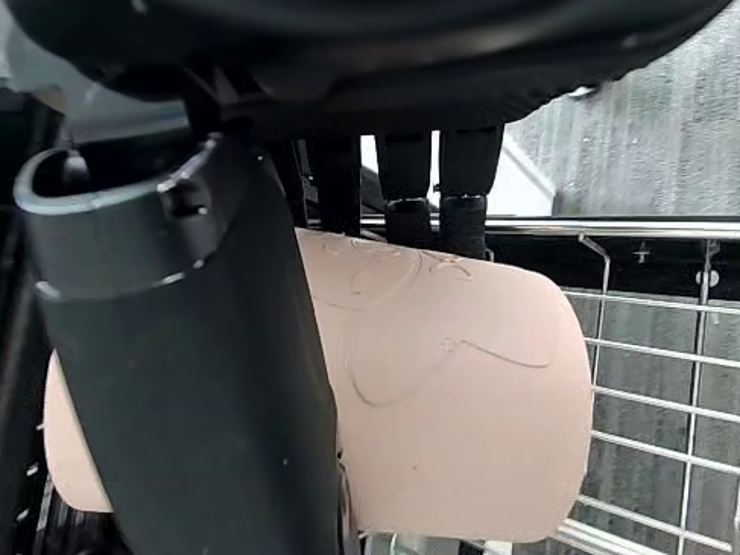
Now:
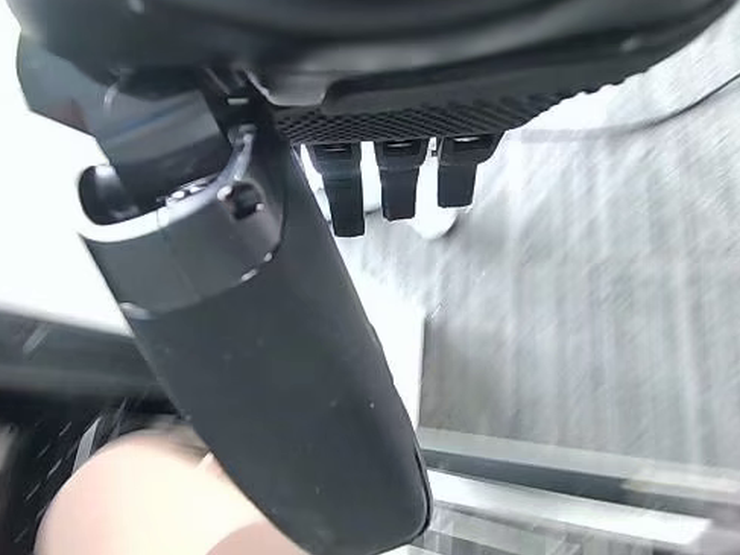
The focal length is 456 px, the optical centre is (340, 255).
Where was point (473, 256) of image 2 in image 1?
[627, 114]
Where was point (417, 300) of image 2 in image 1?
[547, 171]
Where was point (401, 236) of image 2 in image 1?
hidden
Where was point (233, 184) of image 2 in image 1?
moved
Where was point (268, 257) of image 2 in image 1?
moved
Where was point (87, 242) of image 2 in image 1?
moved
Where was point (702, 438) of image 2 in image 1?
out of view
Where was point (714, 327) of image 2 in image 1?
out of view
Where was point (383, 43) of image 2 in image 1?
on the gripper
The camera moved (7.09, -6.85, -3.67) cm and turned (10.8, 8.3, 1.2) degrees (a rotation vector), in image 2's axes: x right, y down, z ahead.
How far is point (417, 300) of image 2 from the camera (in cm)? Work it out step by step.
In image 1: (547, 171)
Lens distortion: small
Without the rotation = (547, 171) rotated by (-10.8, -8.3, -1.2) degrees = (468, 257)
Parallax in x = 468 - 417 = 51 px
Pixels from centre = 468 - 340 = 128 px
Depth = (focal length × move right - pixels from centre × move ahead) / parallax = (456 × 7.09 - 128 × (-3.67)) / 51 = (3233.04 - (-469.76)) / 51 = 3702.8 / 51 = 72.6 cm
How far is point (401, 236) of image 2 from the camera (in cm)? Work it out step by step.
In image 1: hidden, so can't triangulate
Depth by eye ≈ 78.8 cm
